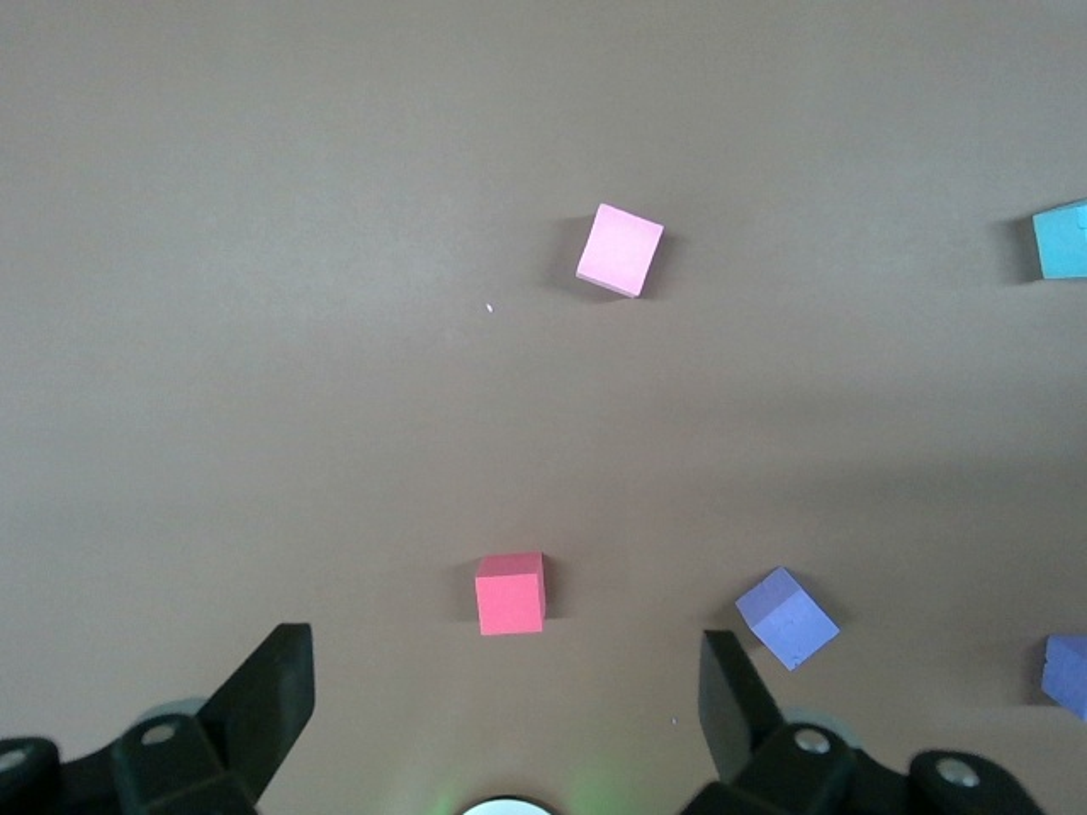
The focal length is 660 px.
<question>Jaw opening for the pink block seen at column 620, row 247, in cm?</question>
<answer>5.7 cm</answer>
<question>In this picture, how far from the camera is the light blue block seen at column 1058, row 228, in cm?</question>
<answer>58.4 cm</answer>
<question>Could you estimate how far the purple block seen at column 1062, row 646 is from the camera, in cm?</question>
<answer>65.5 cm</answer>
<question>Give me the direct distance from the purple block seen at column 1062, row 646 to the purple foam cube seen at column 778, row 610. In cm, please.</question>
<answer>30.4 cm</answer>
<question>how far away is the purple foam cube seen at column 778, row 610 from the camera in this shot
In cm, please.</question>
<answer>61.8 cm</answer>
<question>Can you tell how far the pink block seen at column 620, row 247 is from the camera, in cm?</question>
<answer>57.6 cm</answer>
